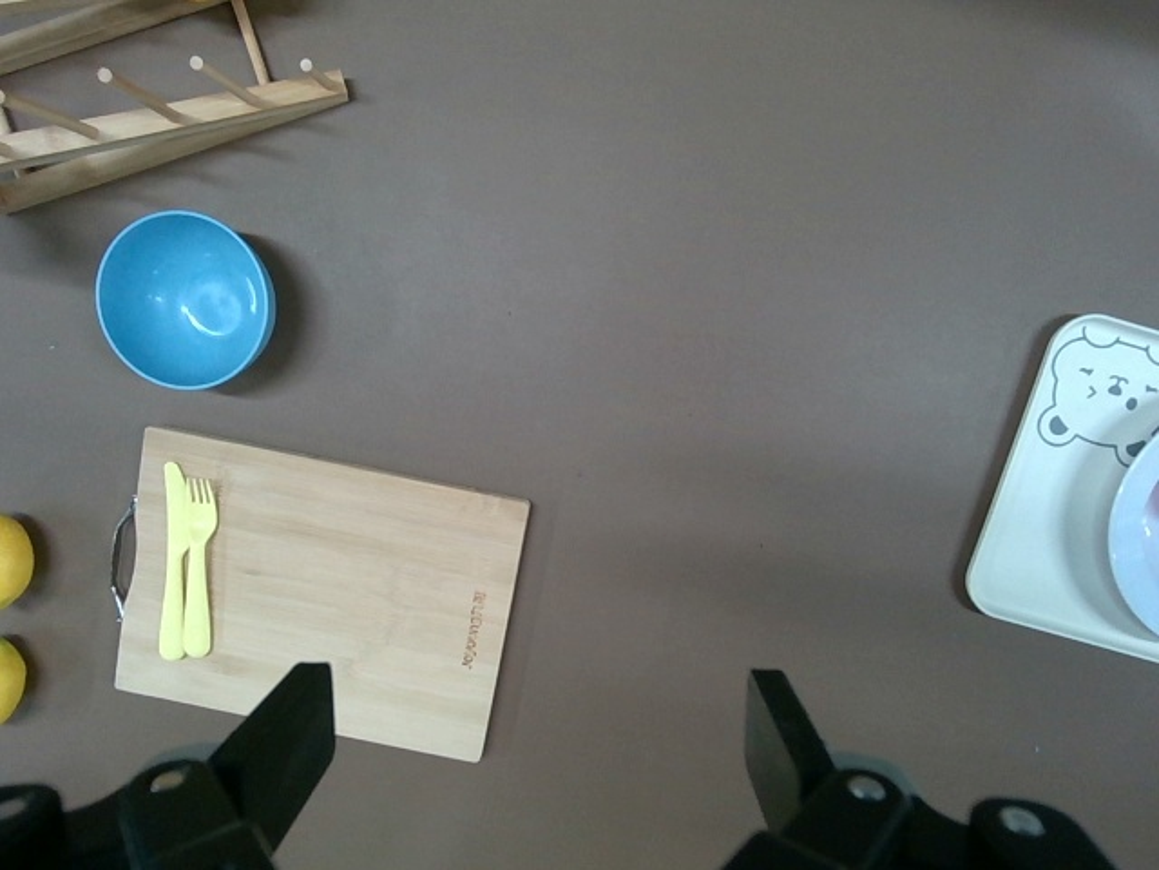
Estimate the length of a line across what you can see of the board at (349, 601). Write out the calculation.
True size ≈ 32.8 cm
Opposite edges: (134, 559), (507, 633)
Apparent size = sqrt((507 - 134)^2 + (633 - 559)^2) = 380 px
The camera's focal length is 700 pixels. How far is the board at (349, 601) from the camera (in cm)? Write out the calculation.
Distance = focal length * true size / apparent size = 700 * 32.8 / 380 = 60.4 cm
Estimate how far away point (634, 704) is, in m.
0.620
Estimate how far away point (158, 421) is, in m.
0.597
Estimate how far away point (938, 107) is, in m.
0.560
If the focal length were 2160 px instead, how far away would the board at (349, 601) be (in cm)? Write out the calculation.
Distance = focal length * true size / apparent size = 2160 * 32.8 / 380 = 186.4 cm
